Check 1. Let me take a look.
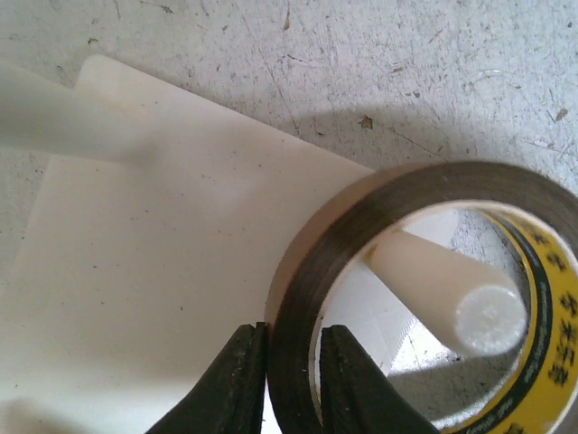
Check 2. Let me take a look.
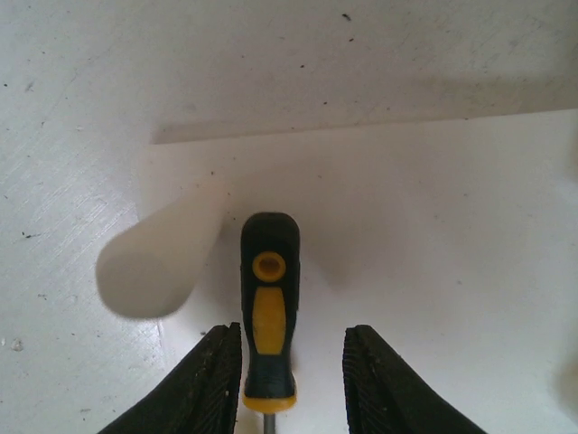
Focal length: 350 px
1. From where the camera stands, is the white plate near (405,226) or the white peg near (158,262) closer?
The white peg
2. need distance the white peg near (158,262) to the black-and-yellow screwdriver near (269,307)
1.7 inches
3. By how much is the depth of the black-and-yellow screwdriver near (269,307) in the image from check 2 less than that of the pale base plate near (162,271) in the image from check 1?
0.8 inches
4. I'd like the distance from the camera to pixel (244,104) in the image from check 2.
4.4 inches
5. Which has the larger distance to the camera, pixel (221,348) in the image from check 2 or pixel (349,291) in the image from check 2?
Pixel (349,291) in the image from check 2
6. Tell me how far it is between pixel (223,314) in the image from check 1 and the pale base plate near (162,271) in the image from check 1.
0.9 inches
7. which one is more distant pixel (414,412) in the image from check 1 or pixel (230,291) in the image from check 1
Pixel (230,291) in the image from check 1
